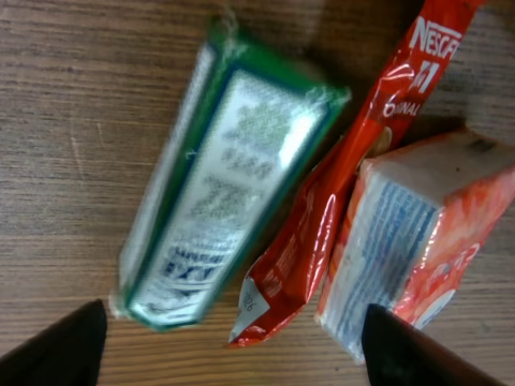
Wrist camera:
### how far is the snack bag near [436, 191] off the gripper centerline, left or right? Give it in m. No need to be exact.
right by 0.05

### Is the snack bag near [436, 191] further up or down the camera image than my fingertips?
up

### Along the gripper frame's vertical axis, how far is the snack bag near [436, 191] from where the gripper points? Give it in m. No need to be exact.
up by 0.04

